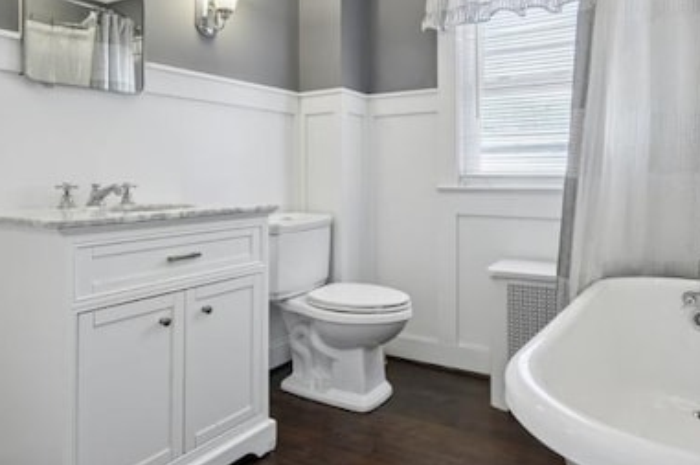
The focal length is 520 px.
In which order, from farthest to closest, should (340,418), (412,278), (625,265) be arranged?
1. (412,278)
2. (340,418)
3. (625,265)

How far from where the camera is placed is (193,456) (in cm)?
178

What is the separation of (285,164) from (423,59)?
3.13ft

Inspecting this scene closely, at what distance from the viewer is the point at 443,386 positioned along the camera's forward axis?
102 inches

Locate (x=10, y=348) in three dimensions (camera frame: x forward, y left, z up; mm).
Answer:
(1594, 934, -311)

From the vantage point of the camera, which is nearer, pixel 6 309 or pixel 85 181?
pixel 6 309

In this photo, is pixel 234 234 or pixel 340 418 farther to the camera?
pixel 340 418

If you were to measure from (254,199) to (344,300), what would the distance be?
80 centimetres

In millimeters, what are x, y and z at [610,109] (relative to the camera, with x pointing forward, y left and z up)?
(1838, -984, 463)

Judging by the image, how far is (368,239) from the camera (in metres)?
2.99

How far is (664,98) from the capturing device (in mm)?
1787

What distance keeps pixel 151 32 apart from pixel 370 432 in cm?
186

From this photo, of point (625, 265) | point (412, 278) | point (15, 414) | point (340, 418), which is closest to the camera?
point (15, 414)

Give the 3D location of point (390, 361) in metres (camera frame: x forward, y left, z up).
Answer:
(2.95, -0.24, -0.70)

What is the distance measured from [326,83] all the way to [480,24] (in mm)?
884

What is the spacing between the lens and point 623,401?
5.60ft

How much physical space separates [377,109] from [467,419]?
1685 millimetres

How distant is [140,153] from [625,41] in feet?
6.38

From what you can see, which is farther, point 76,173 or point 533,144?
point 533,144

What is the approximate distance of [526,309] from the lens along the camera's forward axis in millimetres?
2234

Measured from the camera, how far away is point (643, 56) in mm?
1792

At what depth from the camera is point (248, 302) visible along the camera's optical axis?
194 cm

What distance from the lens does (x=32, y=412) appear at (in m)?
1.53
